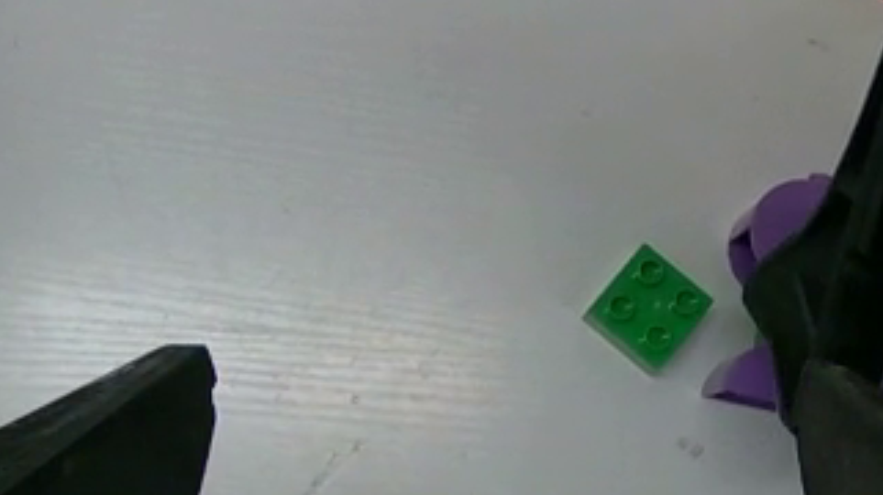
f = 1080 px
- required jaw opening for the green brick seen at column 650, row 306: 3.4 centimetres.
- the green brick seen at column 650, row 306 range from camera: 36.8 centimetres.
